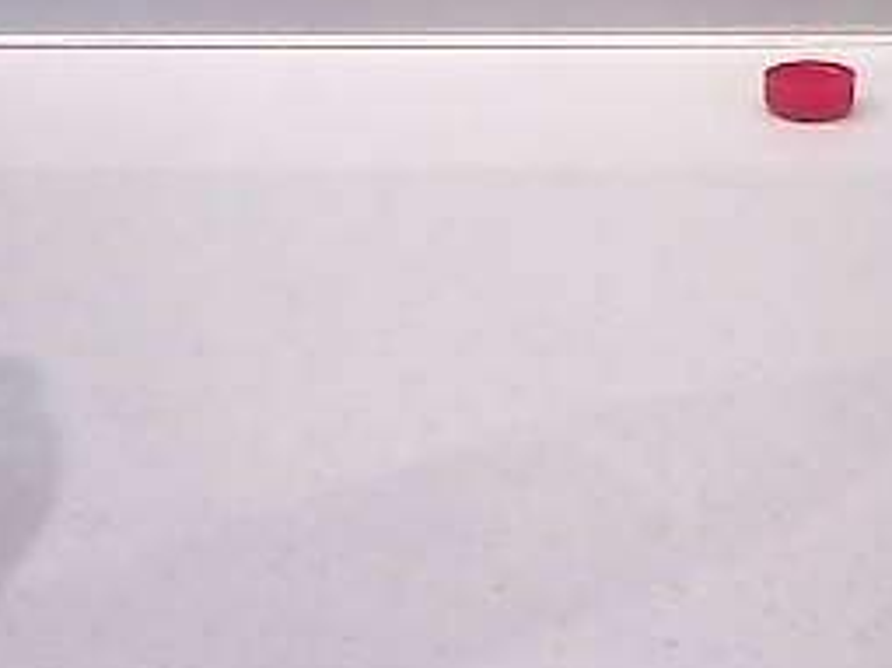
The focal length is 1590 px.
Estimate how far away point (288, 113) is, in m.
0.579
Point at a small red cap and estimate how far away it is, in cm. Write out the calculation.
Location: (809, 89)
Edge pixels: (767, 90), (855, 90)
Size in pixels = 855 - 767 = 88 px
Actual size ≈ 3.2 cm
Depth = focal length * actual size / size in pixels = 1590 * 3.2 / 88 = 57.8 cm
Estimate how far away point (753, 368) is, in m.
0.402
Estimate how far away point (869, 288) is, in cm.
44.2
